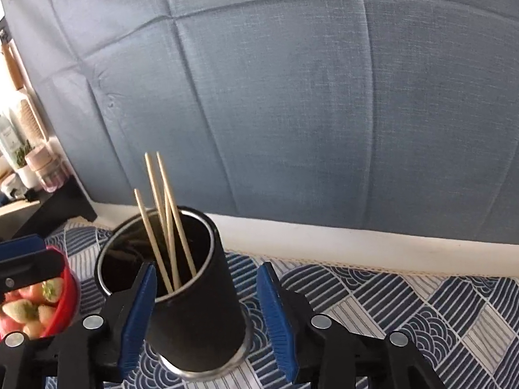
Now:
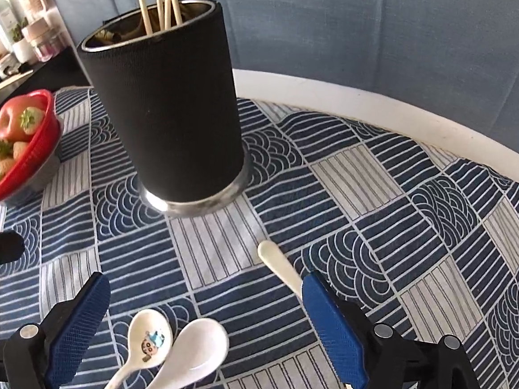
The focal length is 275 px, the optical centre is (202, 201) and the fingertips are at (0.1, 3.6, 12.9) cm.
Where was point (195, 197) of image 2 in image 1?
[206, 368]
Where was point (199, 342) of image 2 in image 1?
out of view
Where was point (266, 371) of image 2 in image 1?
out of view
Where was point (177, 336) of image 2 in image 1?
out of view
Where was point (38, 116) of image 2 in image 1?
[58, 288]
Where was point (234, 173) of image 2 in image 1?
[237, 345]
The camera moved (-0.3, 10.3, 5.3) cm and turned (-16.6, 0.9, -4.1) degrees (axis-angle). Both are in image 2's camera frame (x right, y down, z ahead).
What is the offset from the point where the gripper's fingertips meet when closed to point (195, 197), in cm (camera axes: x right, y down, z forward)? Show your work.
Same point in image 1: (206, 368)
Lens distortion: too large to triangulate
Depth by eye ≈ 24.2 cm
Right of the camera = (x - centre x) · depth / focal length = (195 - 202) · 24.2 / 275 = -0.6 cm
Down from the camera = (y - centre y) · depth / focal length = (197 - 201) · 24.2 / 275 = -0.4 cm
From the fingertips = (right, down, depth) - fingertips = (-0.6, -0.4, 24.2) - (0.1, 3.6, 12.9) = (-0.7, -4.0, 11.3) cm
Between the fingers? no
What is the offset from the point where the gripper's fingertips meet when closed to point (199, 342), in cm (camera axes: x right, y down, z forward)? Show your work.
Same point in image 1: out of view, so can't triangulate
Depth by eye ≈ 16.4 cm
Right of the camera ≈ -0.2 cm
Down from the camera ≈ 9.2 cm
From the fingertips = (right, down, depth) - fingertips = (-0.2, 9.2, 16.4) - (0.1, 3.6, 12.9) = (-0.3, 5.6, 3.5) cm
Between the fingers? no
